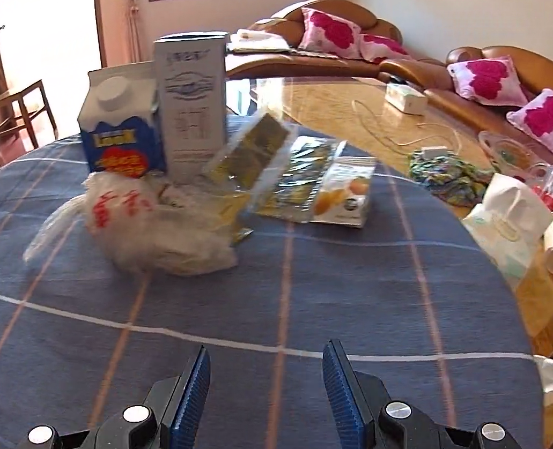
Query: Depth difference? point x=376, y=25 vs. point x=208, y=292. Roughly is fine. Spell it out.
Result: Two thousand three hundred forty-one millimetres.
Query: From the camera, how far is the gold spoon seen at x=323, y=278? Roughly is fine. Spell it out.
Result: Not visible.
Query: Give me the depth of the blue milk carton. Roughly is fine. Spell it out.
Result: Two hundred fifty millimetres.
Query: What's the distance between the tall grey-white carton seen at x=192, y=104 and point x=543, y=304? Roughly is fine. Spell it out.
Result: Five hundred fifty-seven millimetres.
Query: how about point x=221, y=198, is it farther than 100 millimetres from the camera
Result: Yes.
